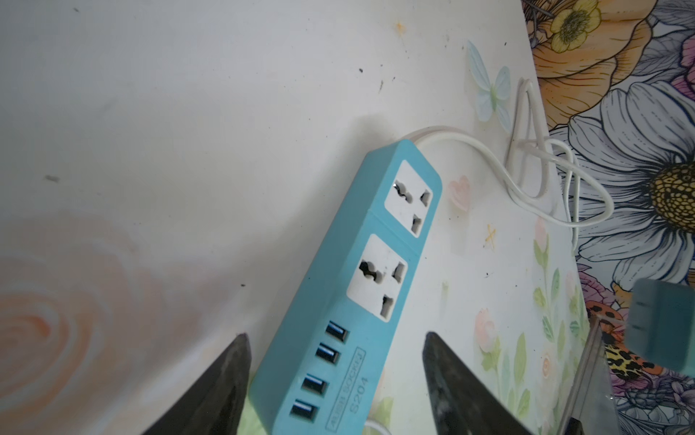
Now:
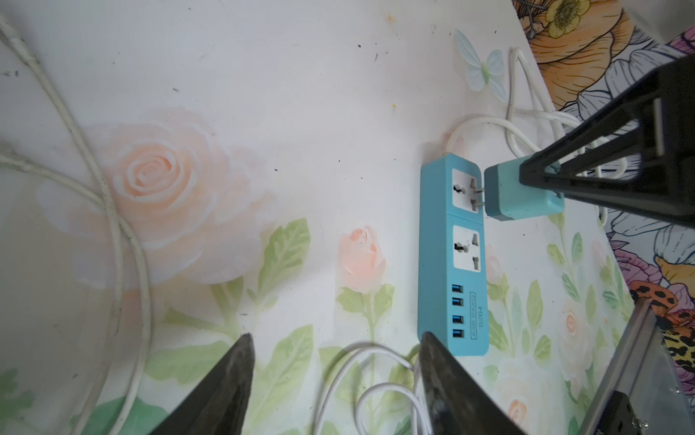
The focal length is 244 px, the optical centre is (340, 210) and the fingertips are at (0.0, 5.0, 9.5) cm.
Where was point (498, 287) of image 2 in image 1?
[492, 354]
